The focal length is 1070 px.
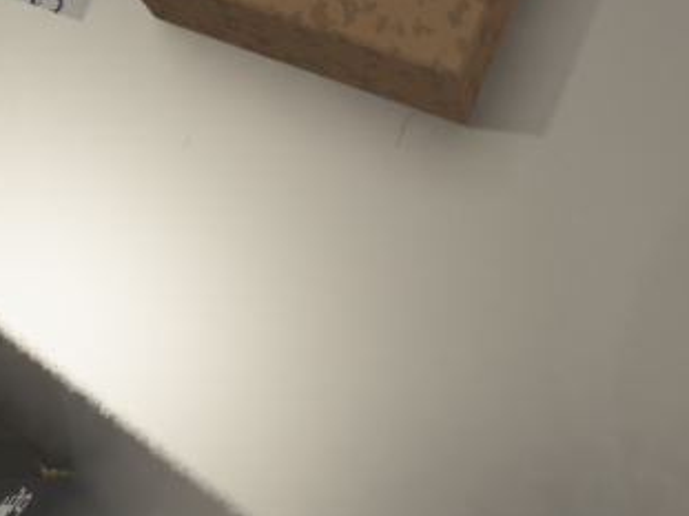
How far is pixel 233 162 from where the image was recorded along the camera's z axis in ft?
0.693

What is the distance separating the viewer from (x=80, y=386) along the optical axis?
0.208 metres

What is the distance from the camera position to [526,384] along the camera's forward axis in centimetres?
19.5

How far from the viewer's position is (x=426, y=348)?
19.9 centimetres

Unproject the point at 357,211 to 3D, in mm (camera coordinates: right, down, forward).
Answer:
(2, -9, 206)

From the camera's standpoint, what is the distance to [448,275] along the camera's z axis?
201 millimetres

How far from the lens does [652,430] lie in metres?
0.191

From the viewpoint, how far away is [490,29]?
0.190m

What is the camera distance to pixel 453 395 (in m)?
0.197

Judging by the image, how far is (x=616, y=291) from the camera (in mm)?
196
